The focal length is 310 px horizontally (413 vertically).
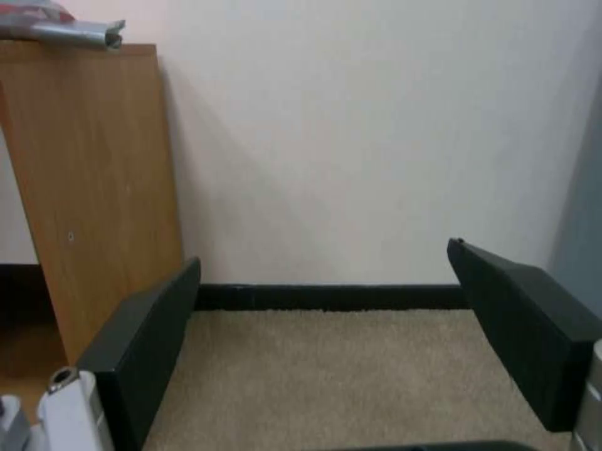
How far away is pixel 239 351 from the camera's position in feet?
2.106

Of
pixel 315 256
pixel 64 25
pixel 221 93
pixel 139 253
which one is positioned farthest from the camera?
pixel 315 256

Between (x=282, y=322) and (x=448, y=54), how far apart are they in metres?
0.537

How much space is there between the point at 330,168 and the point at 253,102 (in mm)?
183

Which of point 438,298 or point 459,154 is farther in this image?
point 438,298

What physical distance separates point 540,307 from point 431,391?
1.870 feet

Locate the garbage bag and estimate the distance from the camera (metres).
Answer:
(59, 26), 0.303 metres

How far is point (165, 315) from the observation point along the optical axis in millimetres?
100

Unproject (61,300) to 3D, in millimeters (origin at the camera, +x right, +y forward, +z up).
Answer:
(-272, 343, -63)

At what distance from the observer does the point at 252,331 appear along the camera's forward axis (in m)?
0.687

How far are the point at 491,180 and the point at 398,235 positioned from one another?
0.691 ft

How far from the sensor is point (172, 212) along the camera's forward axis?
63.2 cm

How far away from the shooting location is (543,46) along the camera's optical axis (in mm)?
564

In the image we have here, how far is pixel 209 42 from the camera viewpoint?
1.847ft

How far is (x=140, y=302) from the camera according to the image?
0.311 ft

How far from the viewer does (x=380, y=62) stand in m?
0.574

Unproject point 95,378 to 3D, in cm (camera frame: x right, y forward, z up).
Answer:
(-4.9, 7.3, -2.7)

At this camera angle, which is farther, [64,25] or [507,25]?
[507,25]
